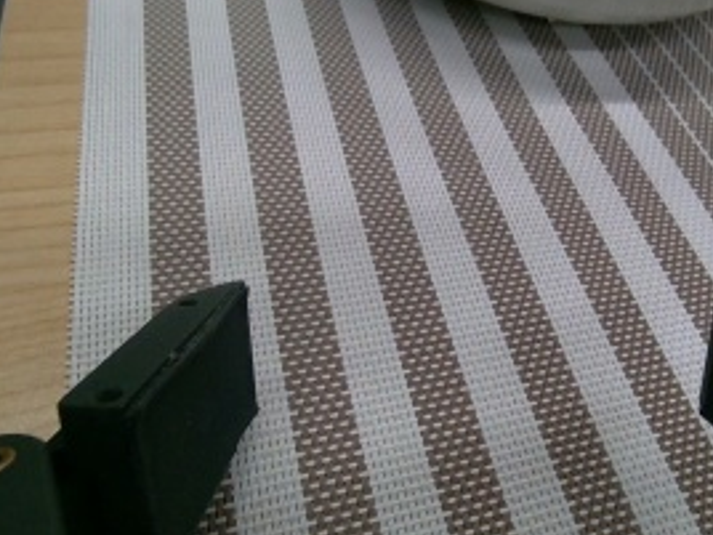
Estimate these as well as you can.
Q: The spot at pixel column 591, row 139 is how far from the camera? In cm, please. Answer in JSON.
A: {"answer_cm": 15.4}
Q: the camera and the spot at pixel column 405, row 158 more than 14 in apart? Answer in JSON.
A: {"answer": false}
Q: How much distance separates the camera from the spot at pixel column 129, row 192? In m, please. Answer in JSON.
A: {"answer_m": 0.135}
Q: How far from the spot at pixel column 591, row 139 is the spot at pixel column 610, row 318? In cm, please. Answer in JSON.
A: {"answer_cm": 5.8}
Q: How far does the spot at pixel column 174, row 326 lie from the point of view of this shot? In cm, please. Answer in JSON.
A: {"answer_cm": 7.9}
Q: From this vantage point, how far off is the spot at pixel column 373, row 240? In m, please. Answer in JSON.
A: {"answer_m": 0.130}
